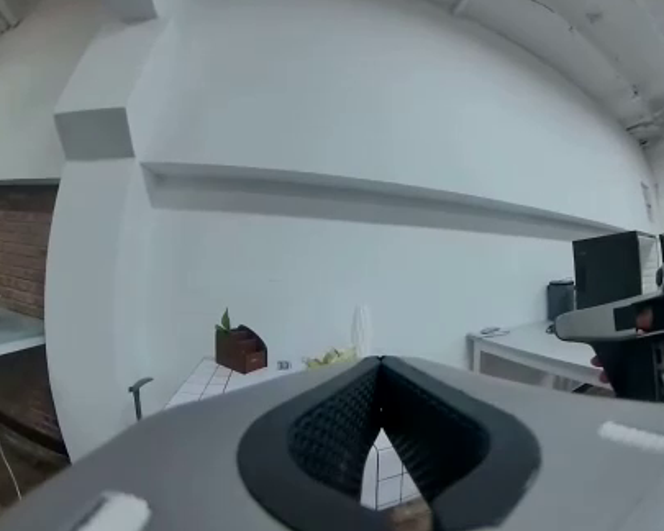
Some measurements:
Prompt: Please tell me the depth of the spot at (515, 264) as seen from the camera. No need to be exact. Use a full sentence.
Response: Seen from the camera, the spot at (515, 264) lies at a depth of 1284 millimeters.

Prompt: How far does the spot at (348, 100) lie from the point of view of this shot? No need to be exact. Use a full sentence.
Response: The depth of the spot at (348, 100) is 1017 millimeters.

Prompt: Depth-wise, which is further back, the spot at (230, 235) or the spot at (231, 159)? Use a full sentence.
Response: Between the spot at (230, 235) and the spot at (231, 159), the more distant from the lens is the spot at (230, 235).

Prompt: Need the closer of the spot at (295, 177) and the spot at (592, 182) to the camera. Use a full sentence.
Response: Comparing the spot at (295, 177) and the spot at (592, 182), the smaller distance from the camera belongs to the spot at (295, 177).

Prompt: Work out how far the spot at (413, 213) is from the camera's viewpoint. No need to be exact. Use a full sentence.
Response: The camera's distance to the spot at (413, 213) comes out to 1197 millimeters.

